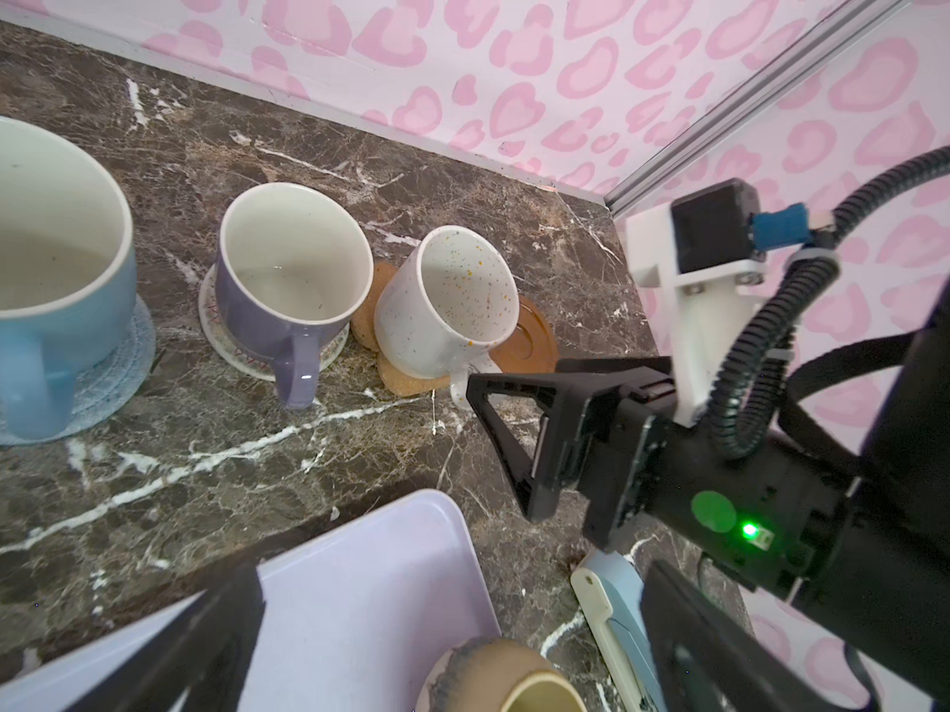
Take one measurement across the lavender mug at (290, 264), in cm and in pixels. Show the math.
Real size ~ 10.5 cm
Edge pixels: (246, 352), (325, 196)
Apparent size = sqrt((325 - 246)**2 + (352 - 196)**2) = 175 px
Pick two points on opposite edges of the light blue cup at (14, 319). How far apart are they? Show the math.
Real size ~ 12.0 cm
Edge pixels: (14, 120), (14, 434)
Apparent size = 434 - 120 = 314 px
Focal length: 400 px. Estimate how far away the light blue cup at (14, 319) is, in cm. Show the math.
Depth = focal length * real size / apparent size = 400 * 12.0 / 314 = 15.3 cm
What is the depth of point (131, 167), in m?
0.287
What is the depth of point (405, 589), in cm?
29.1
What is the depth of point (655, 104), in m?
0.538
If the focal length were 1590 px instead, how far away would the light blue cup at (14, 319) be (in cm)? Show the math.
Depth = focal length * real size / apparent size = 1590 * 12.0 / 314 = 60.8 cm
